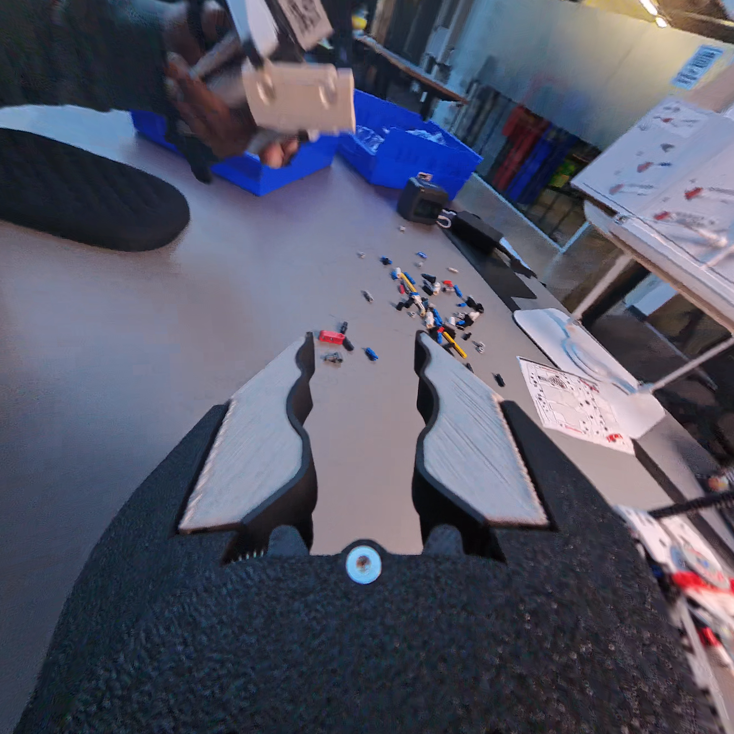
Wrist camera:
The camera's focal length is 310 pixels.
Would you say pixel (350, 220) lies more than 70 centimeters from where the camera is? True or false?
False

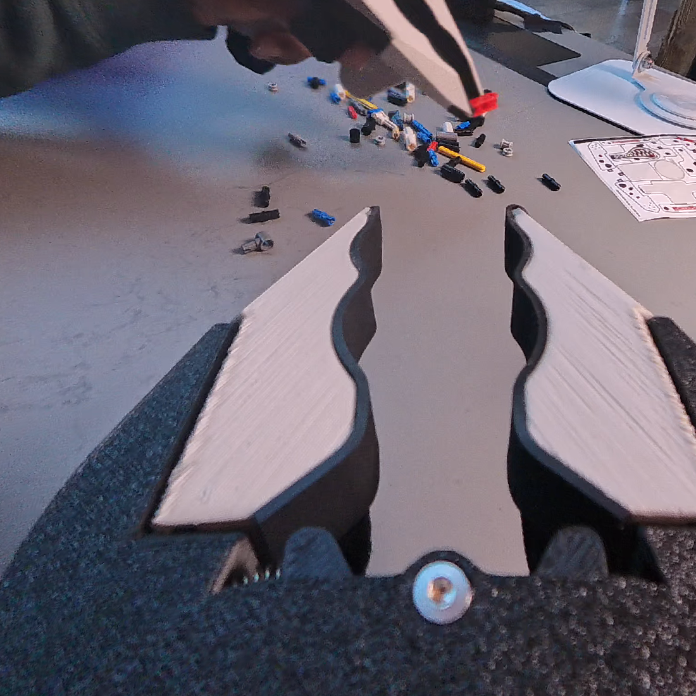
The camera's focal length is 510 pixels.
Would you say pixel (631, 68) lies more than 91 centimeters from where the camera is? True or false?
False

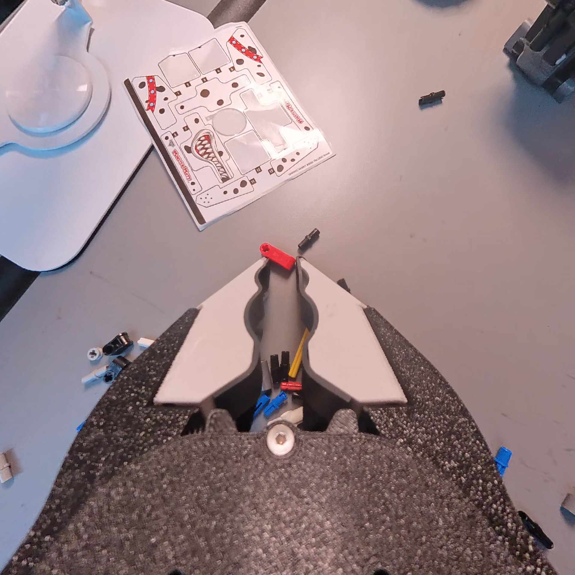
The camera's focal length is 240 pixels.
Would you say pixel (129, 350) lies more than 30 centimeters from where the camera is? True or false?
False

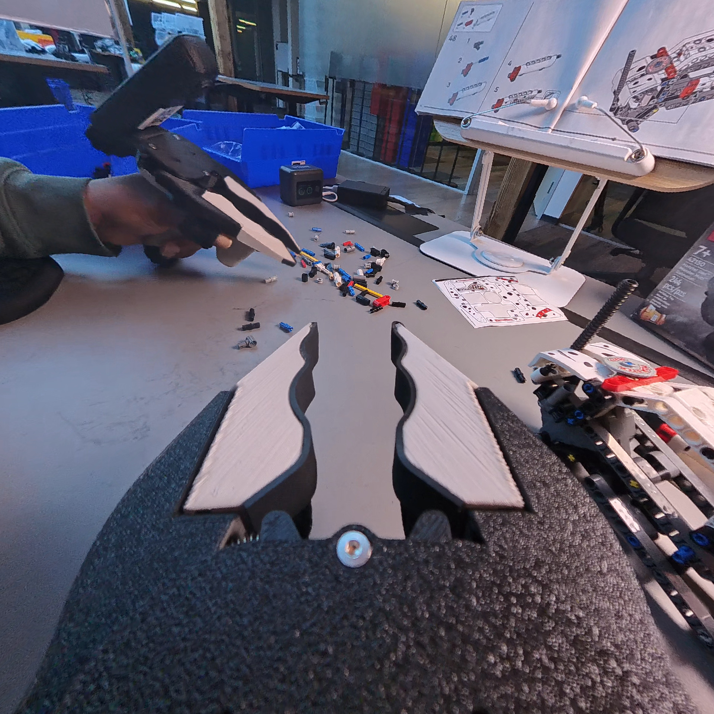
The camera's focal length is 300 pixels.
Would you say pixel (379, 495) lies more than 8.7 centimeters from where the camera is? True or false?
True

